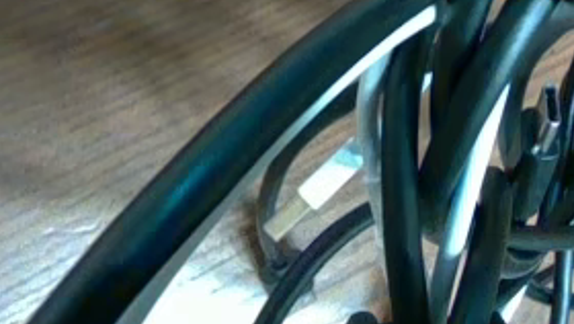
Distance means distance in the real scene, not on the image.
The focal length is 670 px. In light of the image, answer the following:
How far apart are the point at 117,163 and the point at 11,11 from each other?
52 millimetres

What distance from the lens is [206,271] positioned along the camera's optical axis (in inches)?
8.82

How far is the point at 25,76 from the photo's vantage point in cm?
20.5

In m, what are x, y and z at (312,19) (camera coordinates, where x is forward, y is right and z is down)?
(0.228, 0.009, -0.049)

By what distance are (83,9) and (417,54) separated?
145 mm

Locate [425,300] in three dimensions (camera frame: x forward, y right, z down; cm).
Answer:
(8.5, 1.8, 1.8)

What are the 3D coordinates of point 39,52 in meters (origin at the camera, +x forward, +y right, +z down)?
(0.206, -0.069, -0.032)

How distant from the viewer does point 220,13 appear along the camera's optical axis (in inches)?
8.62

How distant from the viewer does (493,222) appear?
0.290ft

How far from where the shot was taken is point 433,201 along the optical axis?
8.8 centimetres

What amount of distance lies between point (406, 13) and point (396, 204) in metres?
0.03

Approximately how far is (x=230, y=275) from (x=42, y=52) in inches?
3.46

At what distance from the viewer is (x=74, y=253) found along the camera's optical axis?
213 mm

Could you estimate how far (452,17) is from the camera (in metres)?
0.08

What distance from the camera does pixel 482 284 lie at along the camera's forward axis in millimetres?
82

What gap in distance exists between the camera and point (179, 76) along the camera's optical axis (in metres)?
0.22
